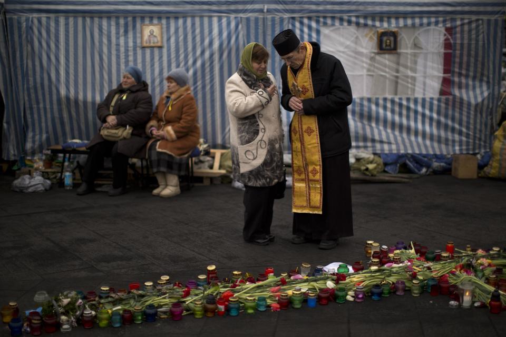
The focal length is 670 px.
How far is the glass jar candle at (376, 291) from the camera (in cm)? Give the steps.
Edge pixels: (376, 284), (376, 300)
True size: about 10.3 cm
Size in pixels = 300 - 284 = 16 px
Distance = focal length * true size / size in pixels = 670 * 10.3 / 16 = 431.3 cm
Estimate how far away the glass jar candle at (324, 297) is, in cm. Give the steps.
Edge pixels: (324, 288), (324, 305)
True size: about 10.6 cm
Size in pixels = 305 - 288 = 17 px
Distance = focal length * true size / size in pixels = 670 * 10.6 / 17 = 417.8 cm
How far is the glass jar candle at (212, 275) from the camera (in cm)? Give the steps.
Edge pixels: (211, 264), (211, 282)
True size: about 12.3 cm
Size in pixels = 282 - 264 = 18 px
Distance = focal length * true size / size in pixels = 670 * 12.3 / 18 = 457.8 cm
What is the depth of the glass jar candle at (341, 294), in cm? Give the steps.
Edge pixels: (340, 286), (340, 303)
True size: about 10.6 cm
Size in pixels = 303 - 286 = 17 px
Distance = focal length * true size / size in pixels = 670 * 10.6 / 17 = 417.8 cm
